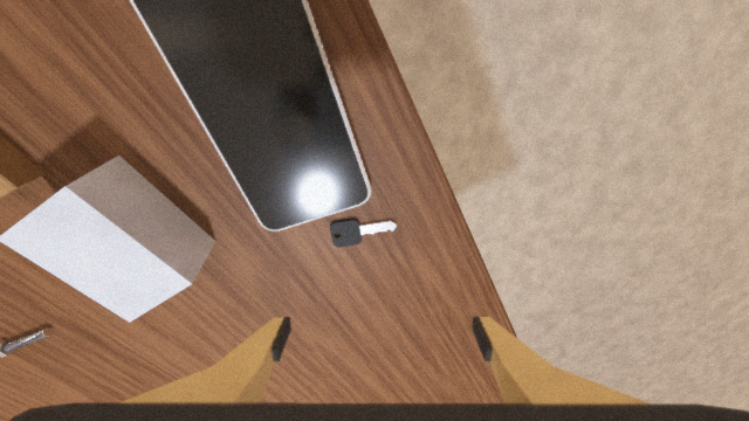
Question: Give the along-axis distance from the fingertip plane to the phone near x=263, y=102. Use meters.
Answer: approx. 0.078 m

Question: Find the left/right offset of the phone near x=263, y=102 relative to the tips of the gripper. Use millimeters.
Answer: left 59 mm

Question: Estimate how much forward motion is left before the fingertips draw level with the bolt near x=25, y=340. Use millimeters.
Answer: approx. 83 mm

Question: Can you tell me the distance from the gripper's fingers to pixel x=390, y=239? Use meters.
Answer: approx. 0.111 m

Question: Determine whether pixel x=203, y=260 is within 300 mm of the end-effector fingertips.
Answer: yes

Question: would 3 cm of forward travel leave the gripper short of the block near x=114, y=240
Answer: yes

